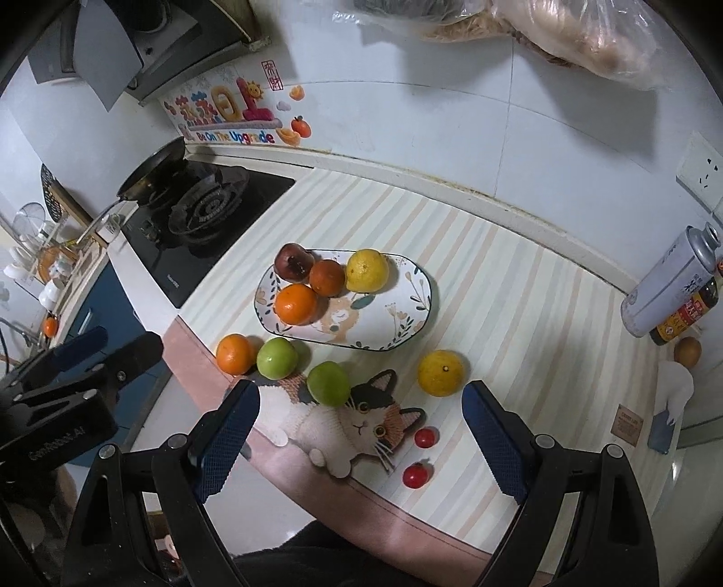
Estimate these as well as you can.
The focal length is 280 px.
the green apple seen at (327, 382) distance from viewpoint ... 0.34 m
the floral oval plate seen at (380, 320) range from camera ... 0.40 m
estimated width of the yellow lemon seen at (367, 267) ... 0.06 m
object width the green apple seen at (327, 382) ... 0.05 m
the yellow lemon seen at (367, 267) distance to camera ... 0.38 m
